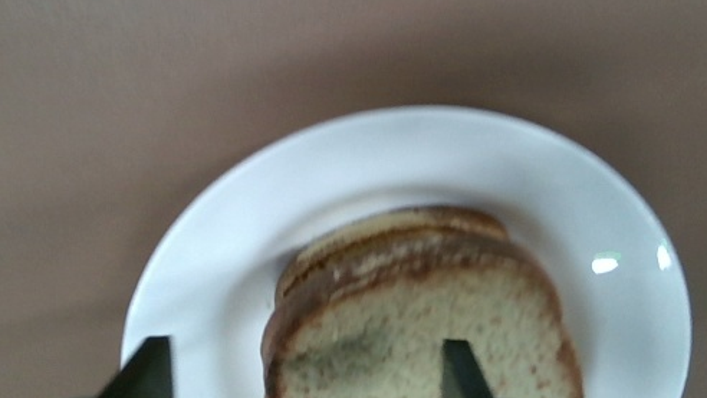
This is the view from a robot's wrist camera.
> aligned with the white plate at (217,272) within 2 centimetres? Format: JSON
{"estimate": false}
